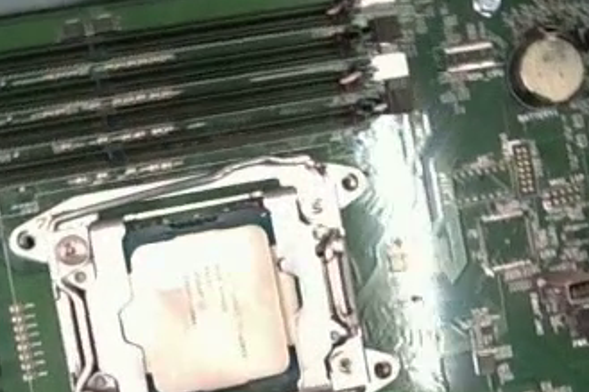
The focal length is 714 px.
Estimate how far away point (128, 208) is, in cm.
20.0
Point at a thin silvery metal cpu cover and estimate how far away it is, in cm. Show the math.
Pixel: (81, 304)
Edges: (62, 335), (350, 278)
Size in the image = √((350 − 62)² + (335 − 278)²) = 294 px
Physical size ≈ 8.3 cm
Distance from the camera = focal length × physical size ÷ size in the image = 714 × 8.3 ÷ 294 = 20.2 cm
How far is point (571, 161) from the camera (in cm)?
21.7
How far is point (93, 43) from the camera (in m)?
0.198
